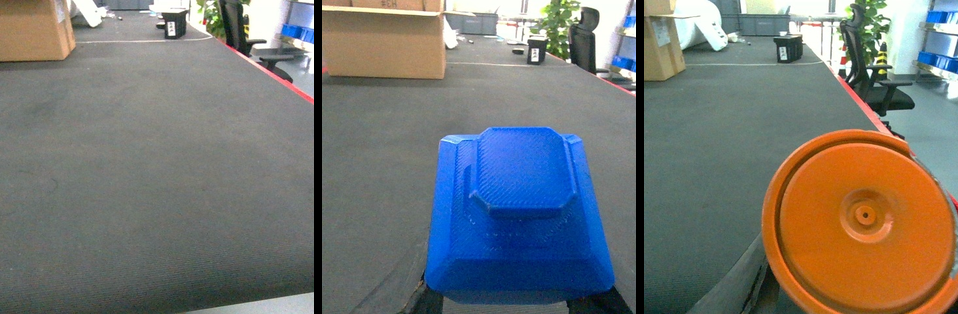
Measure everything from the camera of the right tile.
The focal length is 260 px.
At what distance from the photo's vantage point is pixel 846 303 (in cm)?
6.2

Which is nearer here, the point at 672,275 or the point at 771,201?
the point at 771,201

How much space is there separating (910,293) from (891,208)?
0.020 m

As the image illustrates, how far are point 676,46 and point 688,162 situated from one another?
955mm

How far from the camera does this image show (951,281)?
0.060 meters

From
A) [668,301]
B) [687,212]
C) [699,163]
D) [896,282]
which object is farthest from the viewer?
[699,163]

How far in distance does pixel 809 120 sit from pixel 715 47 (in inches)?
56.09

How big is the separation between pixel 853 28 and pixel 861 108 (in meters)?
1.297

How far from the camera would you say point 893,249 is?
6.3 cm

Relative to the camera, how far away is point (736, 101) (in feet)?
3.086

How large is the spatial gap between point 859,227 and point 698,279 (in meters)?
0.333

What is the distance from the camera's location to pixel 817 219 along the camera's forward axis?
0.212 feet

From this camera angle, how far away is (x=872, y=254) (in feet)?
0.208

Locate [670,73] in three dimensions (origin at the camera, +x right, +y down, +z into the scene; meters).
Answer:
(-0.594, -0.380, 1.223)

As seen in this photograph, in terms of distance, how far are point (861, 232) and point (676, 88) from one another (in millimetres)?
1166

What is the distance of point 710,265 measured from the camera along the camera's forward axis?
34.5 cm

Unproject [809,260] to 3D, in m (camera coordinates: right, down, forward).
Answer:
(0.002, 0.025, 0.063)

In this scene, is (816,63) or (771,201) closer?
(771,201)

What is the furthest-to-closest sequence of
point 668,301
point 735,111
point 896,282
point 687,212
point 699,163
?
point 735,111
point 699,163
point 687,212
point 668,301
point 896,282

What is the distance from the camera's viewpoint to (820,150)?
66 millimetres

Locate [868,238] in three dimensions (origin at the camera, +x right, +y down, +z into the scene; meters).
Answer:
(0.017, 0.020, 0.064)

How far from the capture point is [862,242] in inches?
2.50

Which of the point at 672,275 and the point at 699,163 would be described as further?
the point at 699,163
